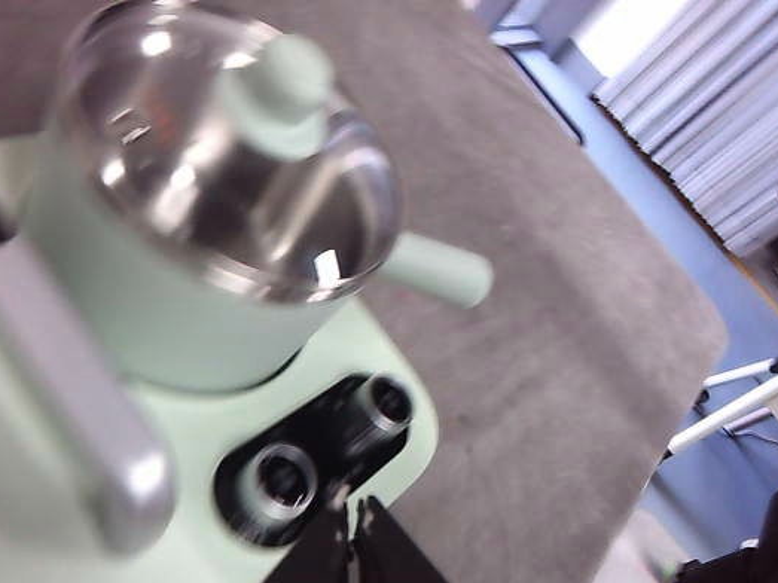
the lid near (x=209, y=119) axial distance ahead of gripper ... 19 cm.
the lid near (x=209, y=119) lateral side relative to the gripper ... Left.
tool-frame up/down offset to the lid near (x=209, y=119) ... 7 cm up.
